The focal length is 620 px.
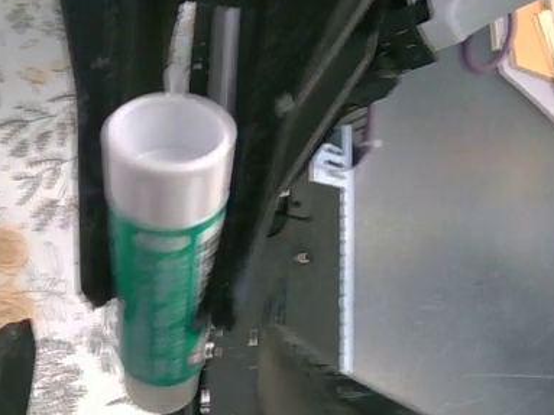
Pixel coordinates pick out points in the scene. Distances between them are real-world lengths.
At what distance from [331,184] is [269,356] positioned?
1.301 ft

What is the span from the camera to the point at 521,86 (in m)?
0.740

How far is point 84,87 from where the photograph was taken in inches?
3.99

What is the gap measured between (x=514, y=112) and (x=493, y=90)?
0.116ft

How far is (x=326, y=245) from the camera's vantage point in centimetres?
50.5

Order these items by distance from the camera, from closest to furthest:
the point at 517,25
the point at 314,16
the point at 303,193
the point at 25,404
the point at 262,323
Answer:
1. the point at 314,16
2. the point at 25,404
3. the point at 262,323
4. the point at 303,193
5. the point at 517,25

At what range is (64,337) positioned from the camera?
0.359 meters

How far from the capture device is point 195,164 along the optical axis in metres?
0.093

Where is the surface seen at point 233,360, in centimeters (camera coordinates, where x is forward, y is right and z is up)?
(42.9, -3.1, -10.7)

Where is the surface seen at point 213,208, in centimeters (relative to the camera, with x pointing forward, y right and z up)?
(10.0, -1.0, 0.0)

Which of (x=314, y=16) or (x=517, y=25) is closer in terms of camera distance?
(x=314, y=16)

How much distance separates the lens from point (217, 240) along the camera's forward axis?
10.9 cm

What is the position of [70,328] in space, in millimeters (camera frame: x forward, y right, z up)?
(363, -126, -74)

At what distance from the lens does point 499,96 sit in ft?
2.345

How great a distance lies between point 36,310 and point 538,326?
19.58 inches

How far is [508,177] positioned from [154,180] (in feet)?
2.114

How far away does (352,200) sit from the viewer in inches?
21.22

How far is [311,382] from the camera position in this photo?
10.4cm

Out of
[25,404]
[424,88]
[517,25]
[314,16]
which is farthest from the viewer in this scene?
[517,25]

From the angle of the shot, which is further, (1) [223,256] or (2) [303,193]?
(2) [303,193]

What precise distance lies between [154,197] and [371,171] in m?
0.481

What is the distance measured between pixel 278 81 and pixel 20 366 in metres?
0.077

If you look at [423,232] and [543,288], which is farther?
[543,288]
